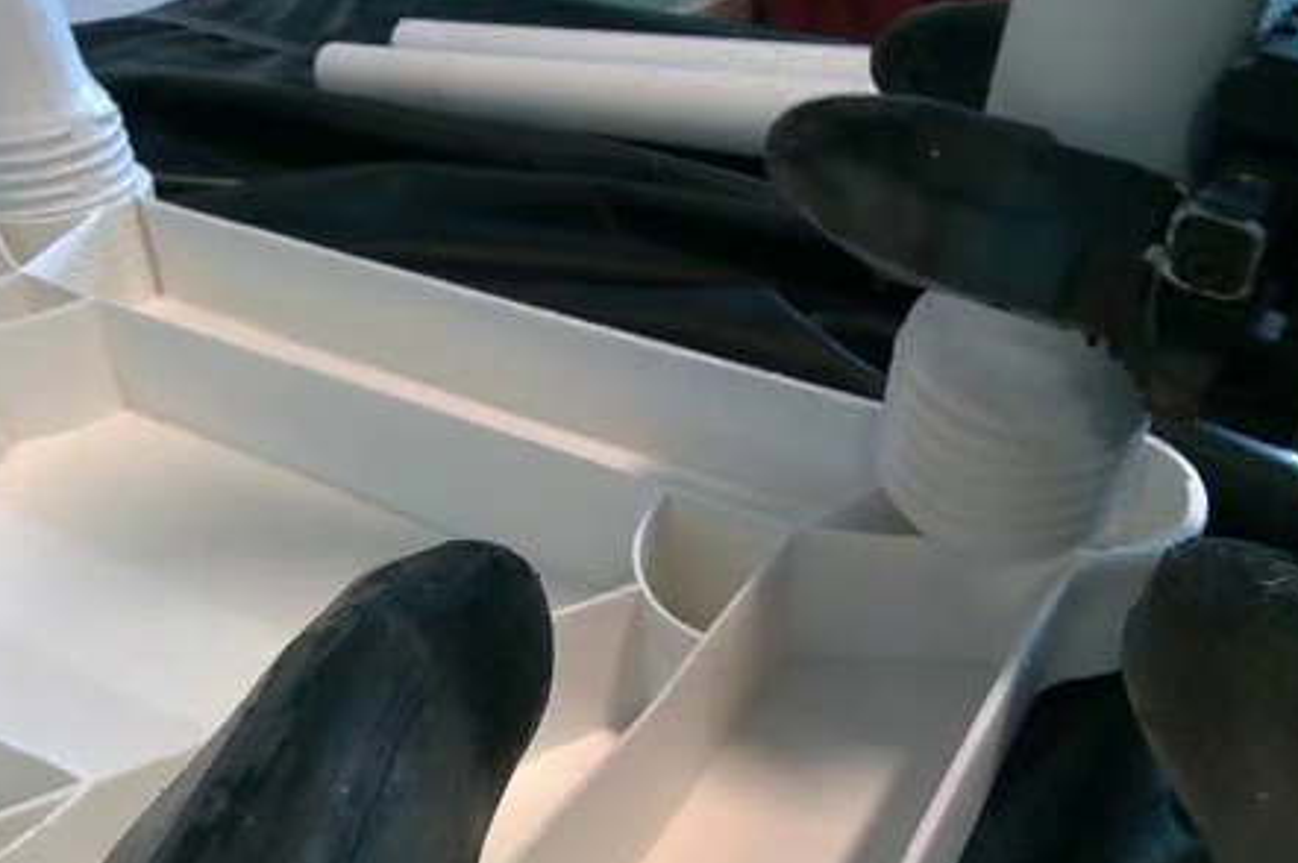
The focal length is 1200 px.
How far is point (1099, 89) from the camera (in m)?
0.162
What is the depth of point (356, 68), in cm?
49.7
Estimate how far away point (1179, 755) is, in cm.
9.4
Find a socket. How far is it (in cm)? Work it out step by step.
Location: (1041, 503)
Edge pixels: (885, 403), (1119, 470)
Size in the image = √((1119 - 885)² + (470 - 403)²) = 243 px
Real size ≈ 4.2 cm
Depth = focal length × real size / size in the image = 1200 × 4.2 / 243 = 20.7 cm
